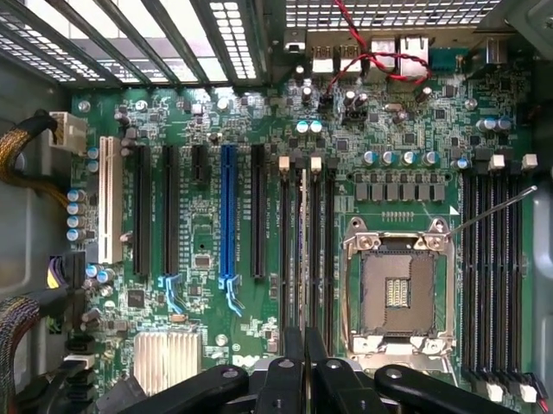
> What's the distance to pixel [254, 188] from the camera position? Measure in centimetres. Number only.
23.0
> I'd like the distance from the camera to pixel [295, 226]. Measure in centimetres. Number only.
23.5
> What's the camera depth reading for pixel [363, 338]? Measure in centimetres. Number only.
23.1
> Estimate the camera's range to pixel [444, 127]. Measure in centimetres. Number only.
23.2
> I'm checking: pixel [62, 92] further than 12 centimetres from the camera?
Yes.
